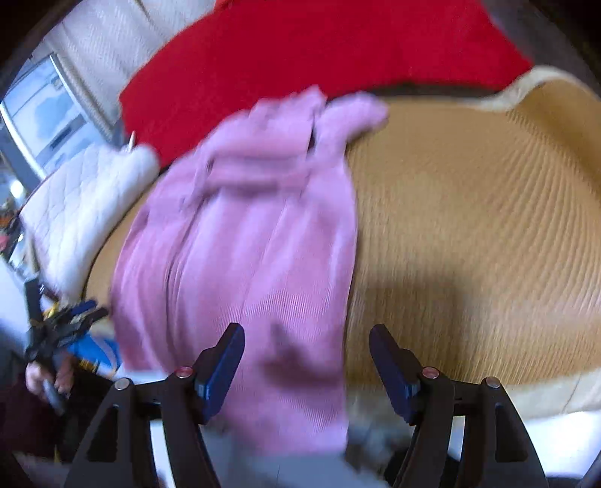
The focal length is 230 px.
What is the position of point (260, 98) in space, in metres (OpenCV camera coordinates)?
(-0.104, -0.396, 0.448)

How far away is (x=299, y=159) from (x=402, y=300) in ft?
0.580

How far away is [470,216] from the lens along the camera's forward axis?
14.0cm

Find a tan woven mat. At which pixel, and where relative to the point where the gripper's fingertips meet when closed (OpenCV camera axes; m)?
(470,225), offset (0.121, -0.064, 0.007)

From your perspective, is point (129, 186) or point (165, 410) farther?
point (129, 186)

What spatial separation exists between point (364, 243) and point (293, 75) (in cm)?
47.9

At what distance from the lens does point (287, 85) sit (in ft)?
1.359

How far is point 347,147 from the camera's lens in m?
0.251

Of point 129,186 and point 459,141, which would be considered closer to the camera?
point 459,141

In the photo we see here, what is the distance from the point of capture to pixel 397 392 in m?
0.066

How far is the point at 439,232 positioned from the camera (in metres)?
0.144

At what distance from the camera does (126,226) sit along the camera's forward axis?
16.69 inches

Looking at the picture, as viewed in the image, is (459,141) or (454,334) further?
(459,141)

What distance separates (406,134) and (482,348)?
0.249 m

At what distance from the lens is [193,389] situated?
0.062 m

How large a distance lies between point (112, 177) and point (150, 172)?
0.133m

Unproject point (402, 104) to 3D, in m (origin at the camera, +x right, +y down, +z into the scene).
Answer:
(0.167, -0.270, 0.299)

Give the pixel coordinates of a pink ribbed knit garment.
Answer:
[240,263]

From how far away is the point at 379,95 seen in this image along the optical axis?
35.6cm
